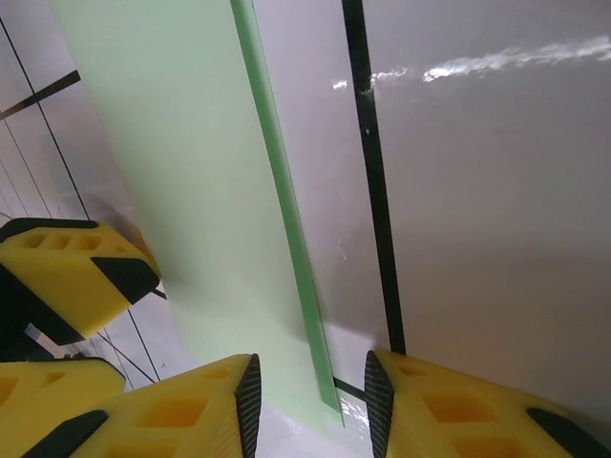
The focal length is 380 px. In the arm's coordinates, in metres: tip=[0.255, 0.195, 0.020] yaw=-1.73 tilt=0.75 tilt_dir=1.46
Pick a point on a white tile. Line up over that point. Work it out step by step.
White tile: at (31, 23)
Where the gripper would land: (341, 347)
Error right in the picture ≈ -0.159 m
Error up in the picture ≈ 0.081 m
Picture right, in the arm's axes = (cos(yaw), sin(yaw)) = (cos(-1.73), sin(-1.73)) = (-0.159, -0.987)
Picture up, in the arm's axes = (-sin(yaw), cos(yaw)) = (0.987, -0.159)
Move = error right · picture right + error up · picture up = -0.159 · (-0.159, -0.987) + 0.081 · (0.987, -0.159) = (0.105, 0.144) m
Target = tip + move = (0.255, 0.195) + (0.105, 0.144) = (0.360, 0.339) m
Length of the move = √(0.105² + 0.144²) = 0.178 m
Lined up before the move (within 0.02 m)? 0.178 ≥ 0.02, so no
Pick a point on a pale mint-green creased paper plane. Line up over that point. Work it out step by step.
Pale mint-green creased paper plane: at (173, 72)
Where the gripper would land: (341, 347)
Error right in the picture ≈ -0.056 m
Error up in the picture ≈ 0.066 m
Picture right, in the arm's axes = (cos(yaw), sin(yaw)) = (cos(-1.73), sin(-1.73)) = (-0.159, -0.987)
Picture up, in the arm's axes = (-sin(yaw), cos(yaw)) = (0.987, -0.159)
Move = error right · picture right + error up · picture up = -0.056 · (-0.159, -0.987) + 0.066 · (0.987, -0.159) = (0.074, 0.045) m
Target = tip + move = (0.255, 0.195) + (0.074, 0.045) = (0.329, 0.240) m
Length of the move = √(0.074² + 0.045²) = 0.087 m
Lined up before the move (within 0.02 m)? 0.087 ≥ 0.02, so no
